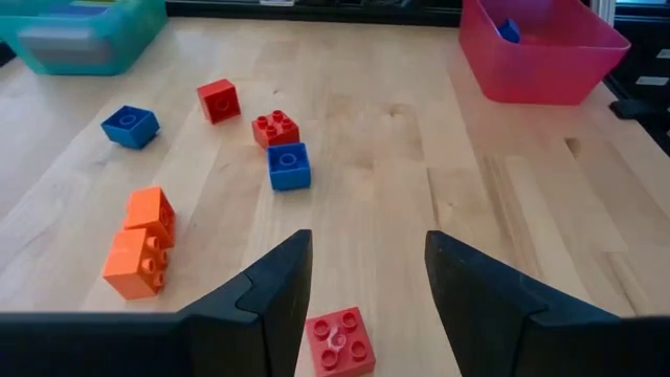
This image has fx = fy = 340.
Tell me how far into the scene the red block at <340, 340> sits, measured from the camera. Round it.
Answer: 0.18 m.
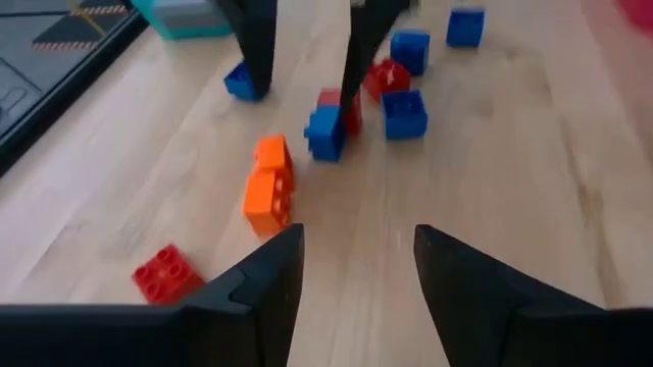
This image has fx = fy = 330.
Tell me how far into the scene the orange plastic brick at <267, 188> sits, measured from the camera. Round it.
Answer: 0.22 m.
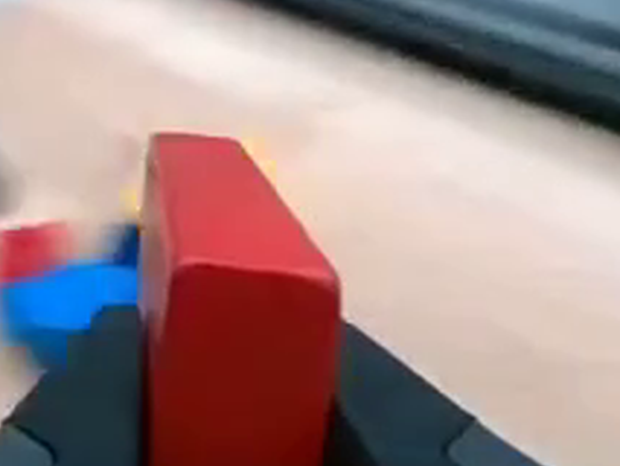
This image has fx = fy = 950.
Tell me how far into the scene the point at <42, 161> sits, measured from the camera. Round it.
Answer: 0.45 m.
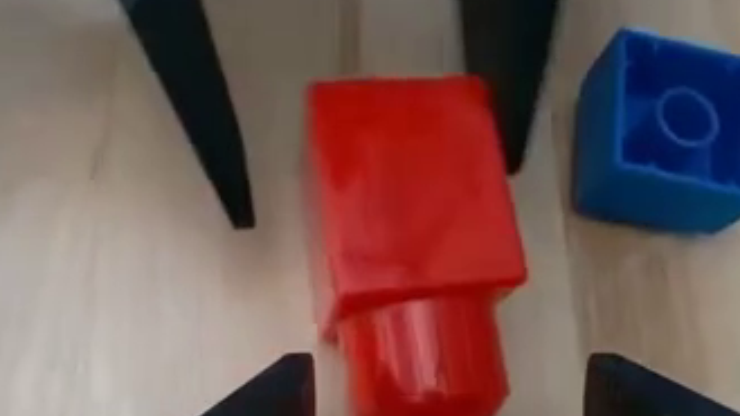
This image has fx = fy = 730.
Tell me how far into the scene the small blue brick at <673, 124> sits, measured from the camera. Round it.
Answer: 0.15 m.
